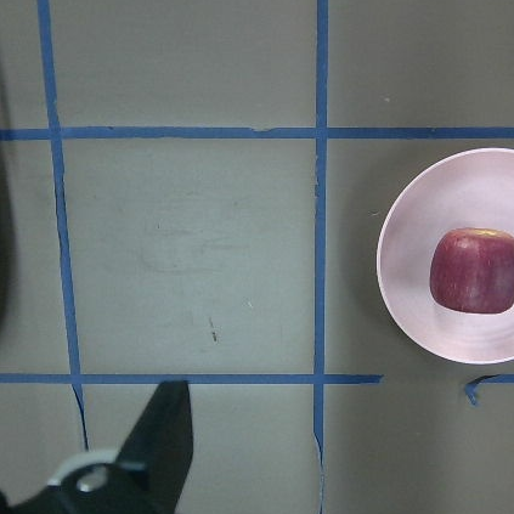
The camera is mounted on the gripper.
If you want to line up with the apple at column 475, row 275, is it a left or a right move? I'd say right.
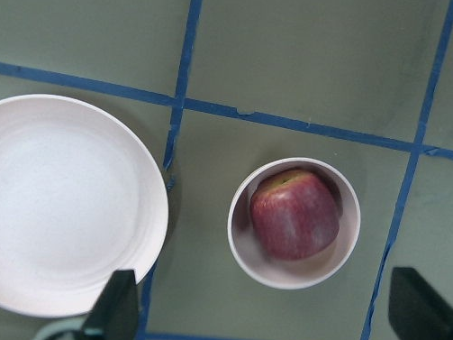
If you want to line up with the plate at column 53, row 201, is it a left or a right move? I'd say left.
